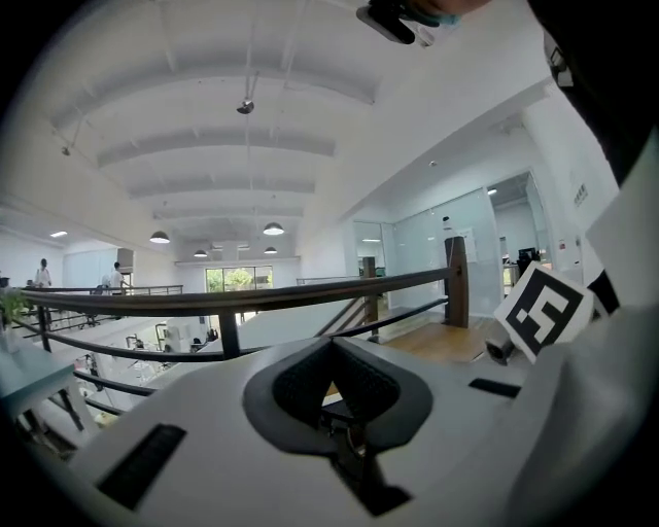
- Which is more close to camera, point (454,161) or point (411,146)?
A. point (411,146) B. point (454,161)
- A
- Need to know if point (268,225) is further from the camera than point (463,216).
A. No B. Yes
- B
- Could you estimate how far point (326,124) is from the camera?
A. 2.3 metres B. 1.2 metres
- A
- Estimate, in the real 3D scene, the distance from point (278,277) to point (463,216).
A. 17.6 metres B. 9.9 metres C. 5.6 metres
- C
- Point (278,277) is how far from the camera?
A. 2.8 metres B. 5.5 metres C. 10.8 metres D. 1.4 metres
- B
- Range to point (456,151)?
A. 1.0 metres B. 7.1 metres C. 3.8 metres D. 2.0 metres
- D
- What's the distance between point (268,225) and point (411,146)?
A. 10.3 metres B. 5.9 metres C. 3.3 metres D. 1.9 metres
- C
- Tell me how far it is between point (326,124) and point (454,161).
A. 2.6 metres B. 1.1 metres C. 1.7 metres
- A
